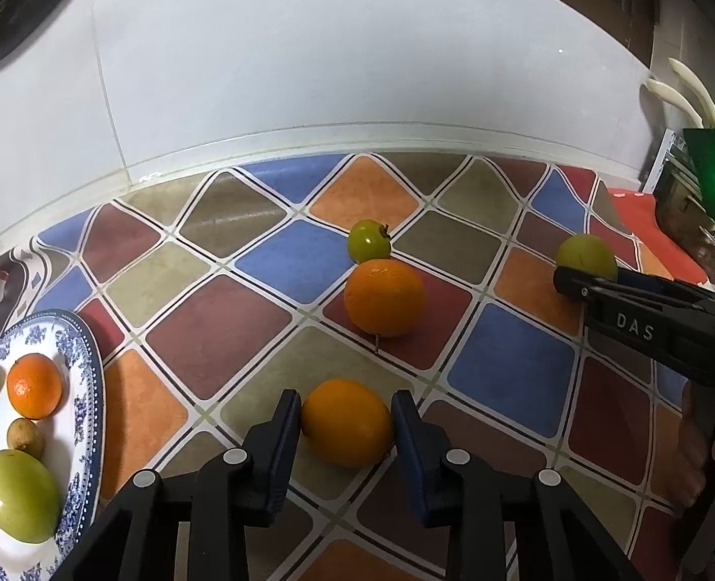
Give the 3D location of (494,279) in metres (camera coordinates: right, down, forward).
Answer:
(0.090, -0.009, 0.192)

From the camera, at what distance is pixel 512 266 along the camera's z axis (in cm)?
20.3

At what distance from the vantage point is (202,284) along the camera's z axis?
0.180 m

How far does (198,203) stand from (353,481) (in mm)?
215

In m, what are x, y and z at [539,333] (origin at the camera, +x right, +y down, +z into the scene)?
(0.109, 0.023, 0.162)

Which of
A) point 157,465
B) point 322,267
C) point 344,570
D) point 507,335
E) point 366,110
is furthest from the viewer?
point 366,110

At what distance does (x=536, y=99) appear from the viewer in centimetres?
24.4

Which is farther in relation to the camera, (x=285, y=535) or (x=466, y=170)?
(x=466, y=170)

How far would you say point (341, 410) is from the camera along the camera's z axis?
0.099 meters

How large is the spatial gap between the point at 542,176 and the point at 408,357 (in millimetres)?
256

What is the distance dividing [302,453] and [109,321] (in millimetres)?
153

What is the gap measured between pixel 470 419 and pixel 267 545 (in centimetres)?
10.2

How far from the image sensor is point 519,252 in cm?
21.6

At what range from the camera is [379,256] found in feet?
0.600

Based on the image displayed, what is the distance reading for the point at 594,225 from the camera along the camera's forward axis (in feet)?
0.871

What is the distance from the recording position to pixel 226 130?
21.0 centimetres

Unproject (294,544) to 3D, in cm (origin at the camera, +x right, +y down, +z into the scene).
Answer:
(-2.3, 9.4, 8.6)

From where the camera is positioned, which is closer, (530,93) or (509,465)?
(509,465)

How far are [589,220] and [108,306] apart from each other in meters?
0.448

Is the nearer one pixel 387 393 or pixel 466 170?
pixel 387 393

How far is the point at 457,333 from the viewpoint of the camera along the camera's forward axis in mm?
160

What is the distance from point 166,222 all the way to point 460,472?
252 mm

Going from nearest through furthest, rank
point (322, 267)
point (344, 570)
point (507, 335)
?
point (344, 570), point (507, 335), point (322, 267)
